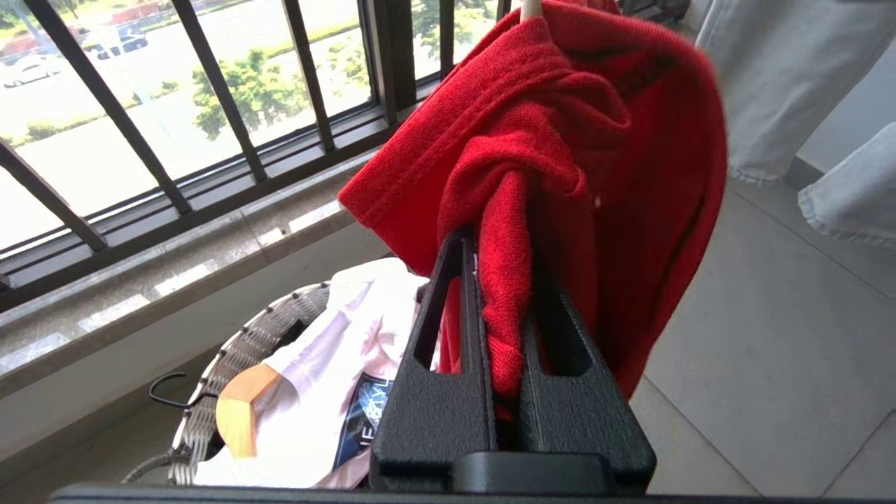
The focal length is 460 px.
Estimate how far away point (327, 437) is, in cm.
54.2
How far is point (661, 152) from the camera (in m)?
0.142
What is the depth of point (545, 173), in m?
0.122
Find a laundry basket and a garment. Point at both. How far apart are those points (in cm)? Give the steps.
Laundry basket: at (250, 345), depth ≈ 62.6 cm
Garment: at (564, 134), depth ≈ 13.0 cm
Difference in the image plane ≈ 34.6 cm
Depth difference = 62.6 − 13.0 = 49.6 cm
Straight-line distance = √(difference in the image plane² + depth difference²) = √(34.6² + 49.6²) = 60.5 cm
